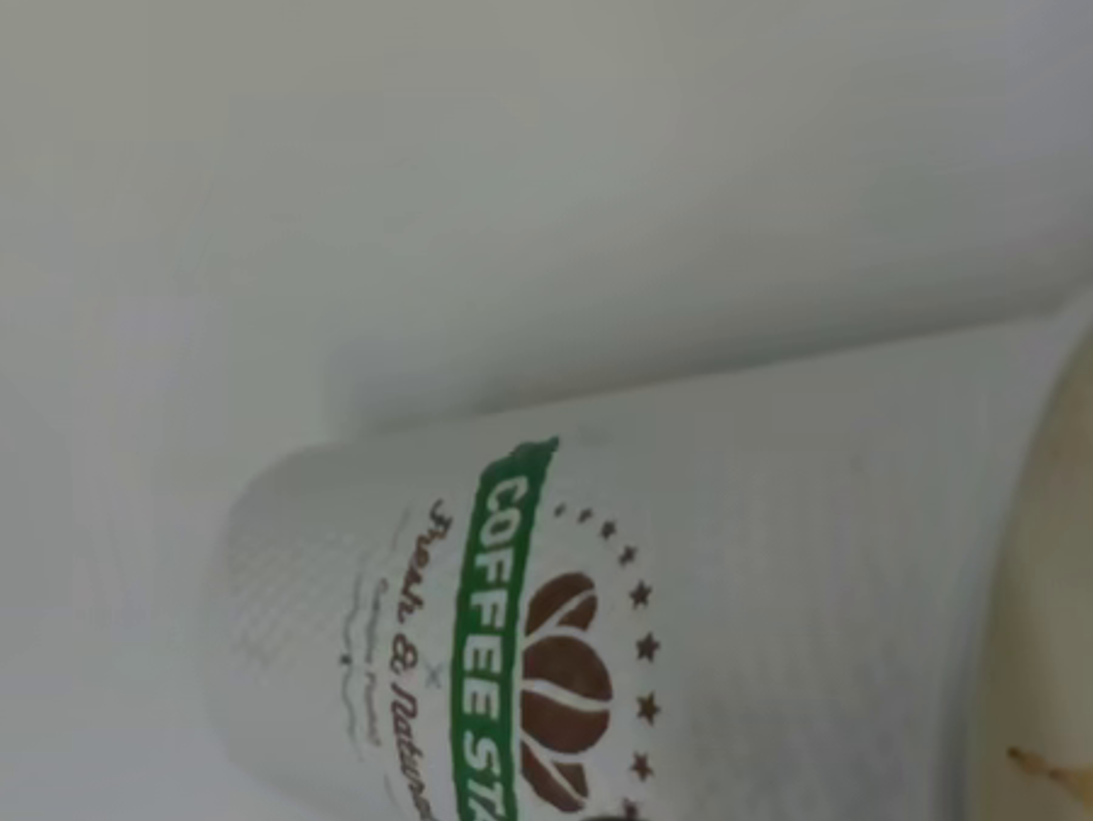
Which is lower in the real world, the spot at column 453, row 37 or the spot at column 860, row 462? spot at column 453, row 37
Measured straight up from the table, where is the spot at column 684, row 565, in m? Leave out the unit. 0.081
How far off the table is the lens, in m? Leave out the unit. 0.220
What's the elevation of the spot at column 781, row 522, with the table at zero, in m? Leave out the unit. 0.080
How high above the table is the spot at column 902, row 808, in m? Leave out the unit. 0.091
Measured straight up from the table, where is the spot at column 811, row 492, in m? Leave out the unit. 0.079
